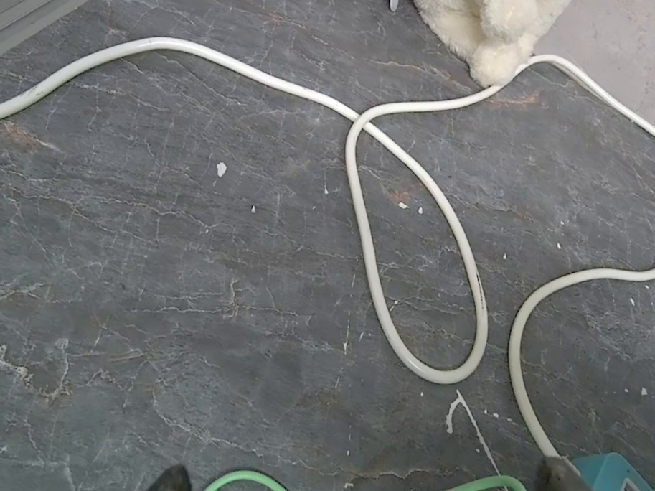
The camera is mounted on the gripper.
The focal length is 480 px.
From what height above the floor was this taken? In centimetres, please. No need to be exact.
About 27cm.

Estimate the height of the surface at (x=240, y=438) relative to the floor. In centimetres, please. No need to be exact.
About 0cm.

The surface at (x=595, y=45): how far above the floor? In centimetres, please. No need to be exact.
About 3cm.

